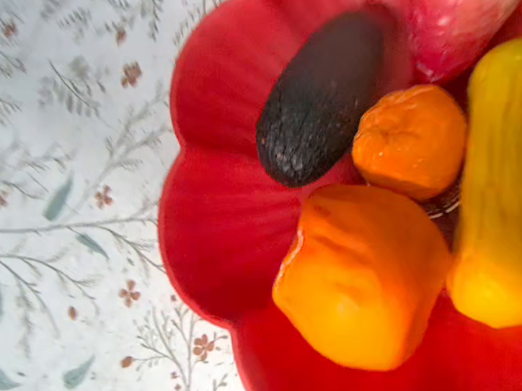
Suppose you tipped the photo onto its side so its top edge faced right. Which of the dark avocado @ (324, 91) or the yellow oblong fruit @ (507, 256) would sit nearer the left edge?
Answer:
The yellow oblong fruit
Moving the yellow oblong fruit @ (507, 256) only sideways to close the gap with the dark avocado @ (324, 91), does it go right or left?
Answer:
Left
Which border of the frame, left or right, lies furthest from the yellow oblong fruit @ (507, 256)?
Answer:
Left
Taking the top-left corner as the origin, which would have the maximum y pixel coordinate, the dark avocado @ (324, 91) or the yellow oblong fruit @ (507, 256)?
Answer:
The yellow oblong fruit
